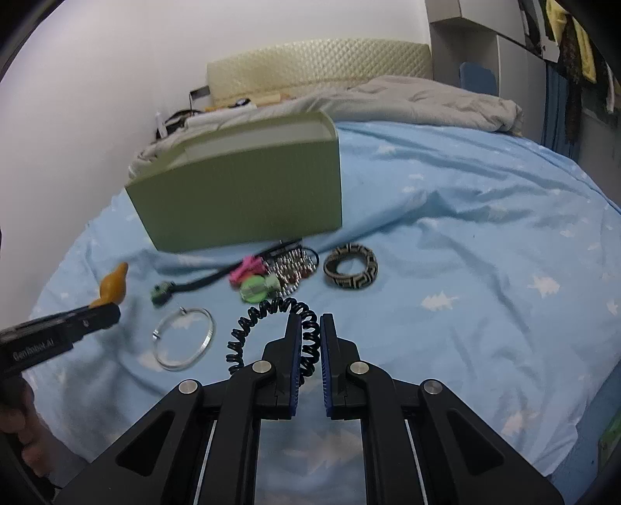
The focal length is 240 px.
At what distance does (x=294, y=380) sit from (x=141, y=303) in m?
0.23

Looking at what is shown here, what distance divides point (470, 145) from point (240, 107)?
882mm

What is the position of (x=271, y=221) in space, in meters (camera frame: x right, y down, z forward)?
(-0.039, -0.041, 0.251)

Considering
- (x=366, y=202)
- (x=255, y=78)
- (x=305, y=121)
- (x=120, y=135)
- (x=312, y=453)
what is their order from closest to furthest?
(x=312, y=453), (x=366, y=202), (x=305, y=121), (x=120, y=135), (x=255, y=78)

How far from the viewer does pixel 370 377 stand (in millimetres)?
73

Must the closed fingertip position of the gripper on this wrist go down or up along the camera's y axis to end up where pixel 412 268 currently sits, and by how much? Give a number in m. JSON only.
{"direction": "up", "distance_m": 0.029}

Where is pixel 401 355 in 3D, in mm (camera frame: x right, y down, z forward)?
(64, 66, 146)

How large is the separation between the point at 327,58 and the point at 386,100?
1.16m

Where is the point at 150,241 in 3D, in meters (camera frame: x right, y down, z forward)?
(-0.251, -0.029, 0.318)

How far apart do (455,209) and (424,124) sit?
593 mm

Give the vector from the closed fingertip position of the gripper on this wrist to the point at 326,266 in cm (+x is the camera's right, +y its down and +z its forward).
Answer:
(1.5, -3.1, 8.3)

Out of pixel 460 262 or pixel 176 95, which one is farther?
pixel 176 95

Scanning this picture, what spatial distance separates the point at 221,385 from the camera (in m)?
0.07

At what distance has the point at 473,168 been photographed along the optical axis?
349mm

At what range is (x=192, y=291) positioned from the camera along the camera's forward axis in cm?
22.3

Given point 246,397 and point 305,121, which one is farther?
point 305,121

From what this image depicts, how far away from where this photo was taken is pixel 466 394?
0.370ft

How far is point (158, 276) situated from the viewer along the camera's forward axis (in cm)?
24.9

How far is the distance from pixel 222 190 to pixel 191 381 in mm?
199

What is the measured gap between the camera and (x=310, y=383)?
0.14 m

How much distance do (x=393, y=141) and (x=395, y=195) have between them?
0.28 meters

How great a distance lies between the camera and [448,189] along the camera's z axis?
0.26 meters

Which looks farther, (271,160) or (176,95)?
(176,95)

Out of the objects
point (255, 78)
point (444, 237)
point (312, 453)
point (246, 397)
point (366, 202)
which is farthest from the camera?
point (255, 78)

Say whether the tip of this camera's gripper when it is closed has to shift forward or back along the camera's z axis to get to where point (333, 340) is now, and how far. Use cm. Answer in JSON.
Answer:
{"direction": "back", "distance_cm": 3.3}

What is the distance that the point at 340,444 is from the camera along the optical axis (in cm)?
10.8

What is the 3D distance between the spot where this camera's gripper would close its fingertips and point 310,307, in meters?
0.06
